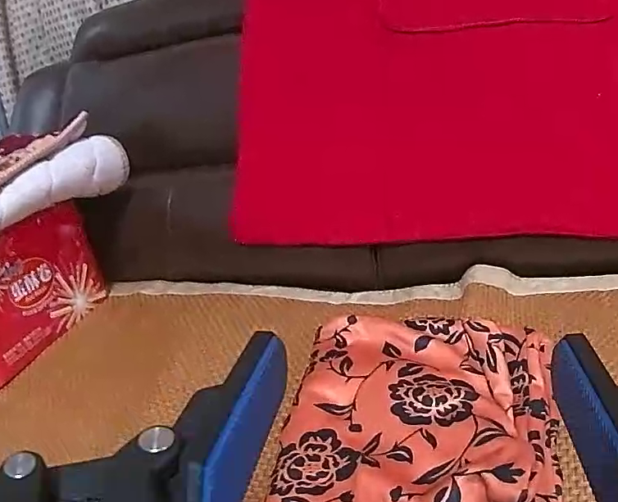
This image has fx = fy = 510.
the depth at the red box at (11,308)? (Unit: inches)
25.2in
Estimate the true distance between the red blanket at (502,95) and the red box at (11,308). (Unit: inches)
30.1in
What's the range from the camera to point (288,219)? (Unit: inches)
29.2in
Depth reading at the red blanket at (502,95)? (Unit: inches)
25.3in
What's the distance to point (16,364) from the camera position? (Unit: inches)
25.1in
